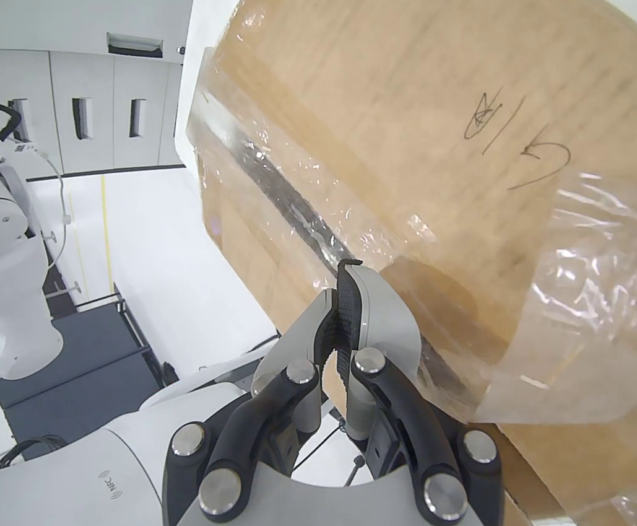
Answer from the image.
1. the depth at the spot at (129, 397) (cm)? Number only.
183.8
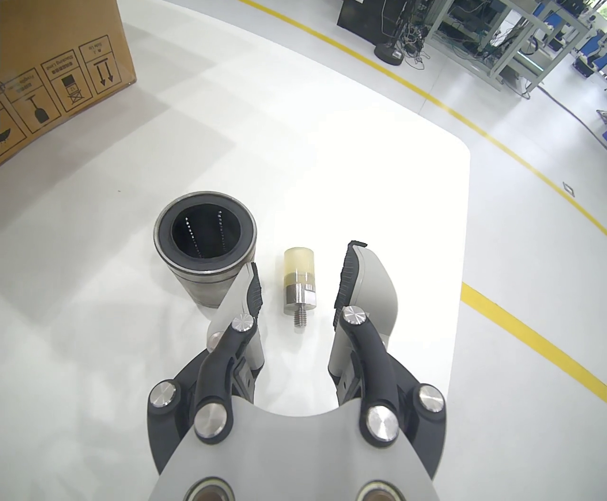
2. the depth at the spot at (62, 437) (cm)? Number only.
12.1
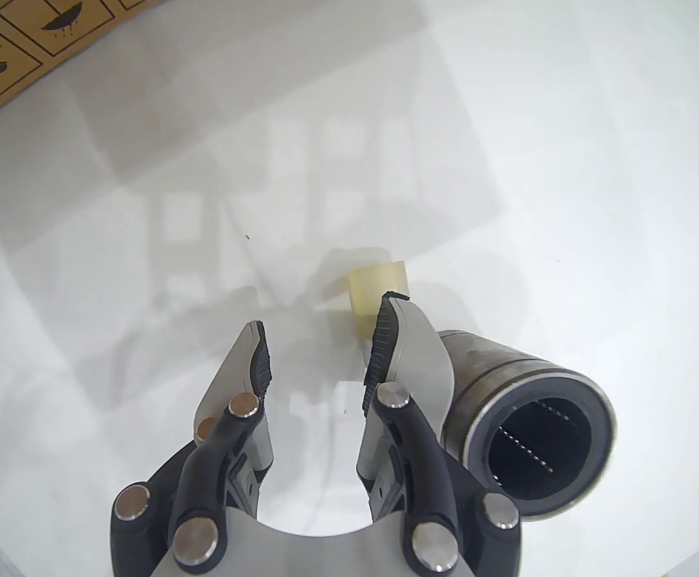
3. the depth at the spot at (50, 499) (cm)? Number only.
14.8
